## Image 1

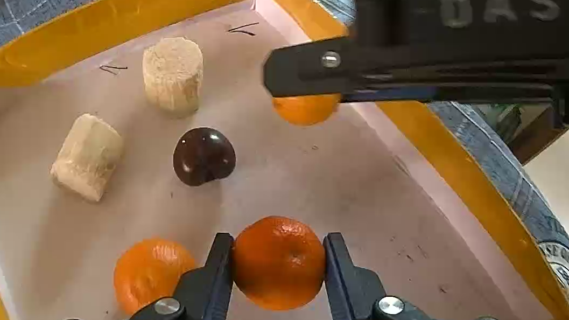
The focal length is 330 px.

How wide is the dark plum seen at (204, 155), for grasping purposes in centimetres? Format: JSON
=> {"value_cm": 2.9}
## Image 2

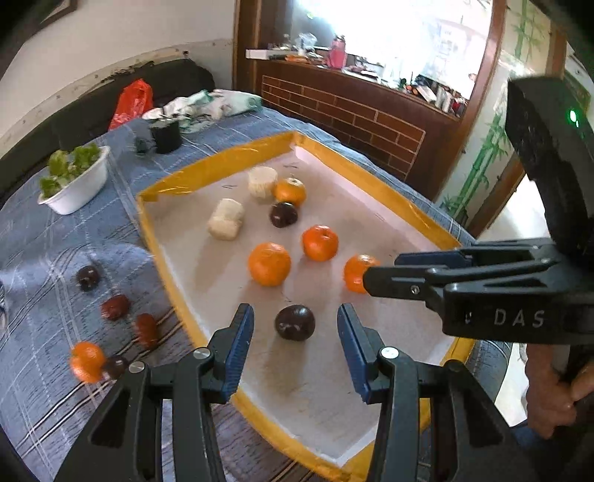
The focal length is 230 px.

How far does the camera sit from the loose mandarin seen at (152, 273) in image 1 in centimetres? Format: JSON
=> {"value_cm": 11.0}
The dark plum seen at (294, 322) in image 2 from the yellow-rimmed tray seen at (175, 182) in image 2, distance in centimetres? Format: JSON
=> {"value_cm": 20.2}
